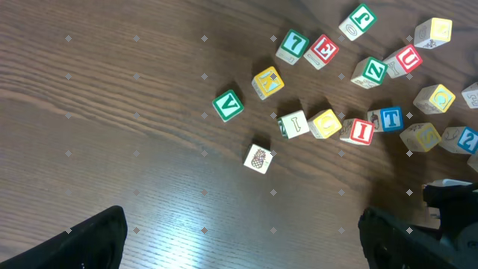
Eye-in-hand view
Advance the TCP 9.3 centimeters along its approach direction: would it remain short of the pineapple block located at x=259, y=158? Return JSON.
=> {"result": true}
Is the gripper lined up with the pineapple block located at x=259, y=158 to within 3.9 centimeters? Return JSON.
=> {"result": false}
